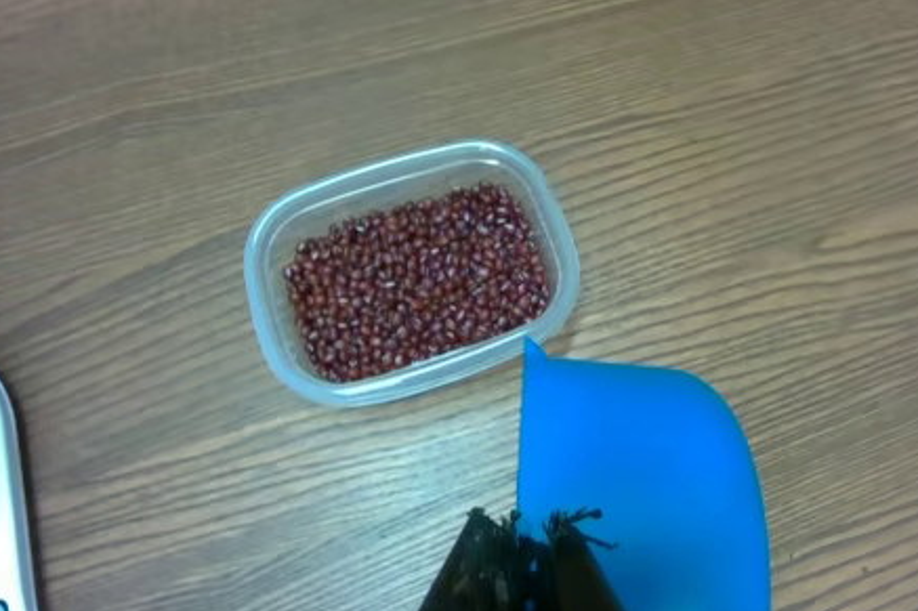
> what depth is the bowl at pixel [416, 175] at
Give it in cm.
about 36.4 cm
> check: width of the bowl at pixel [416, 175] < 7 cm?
nope
